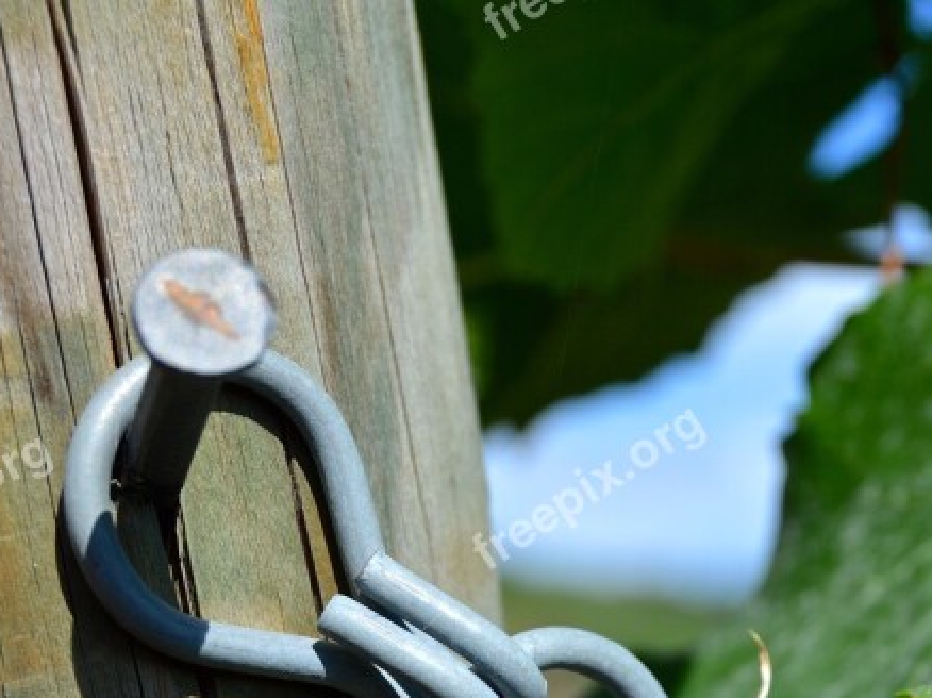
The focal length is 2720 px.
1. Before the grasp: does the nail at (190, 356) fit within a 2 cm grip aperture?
yes
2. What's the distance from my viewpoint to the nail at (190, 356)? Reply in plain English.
Maybe 23.6 cm.
